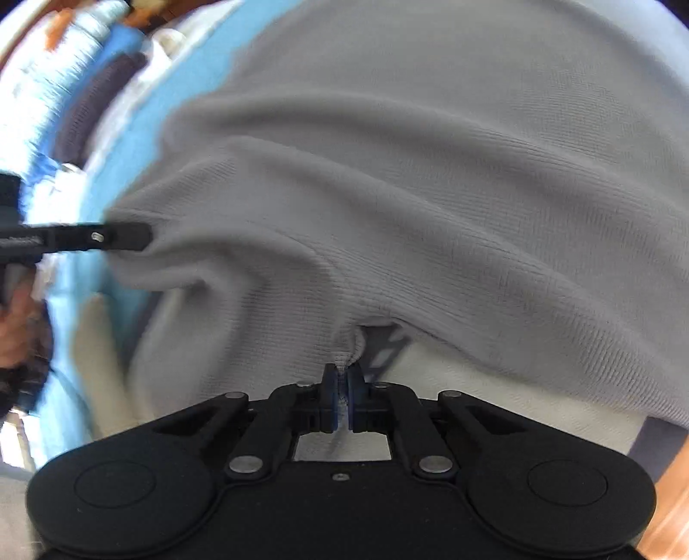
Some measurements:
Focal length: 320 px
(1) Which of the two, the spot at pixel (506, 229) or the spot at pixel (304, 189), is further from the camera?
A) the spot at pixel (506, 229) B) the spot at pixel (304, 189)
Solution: B)
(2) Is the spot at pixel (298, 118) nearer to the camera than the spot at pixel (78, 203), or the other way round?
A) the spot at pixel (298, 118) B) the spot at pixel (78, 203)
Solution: A)
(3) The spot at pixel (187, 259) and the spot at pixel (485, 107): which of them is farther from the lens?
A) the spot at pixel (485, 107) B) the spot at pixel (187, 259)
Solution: B)
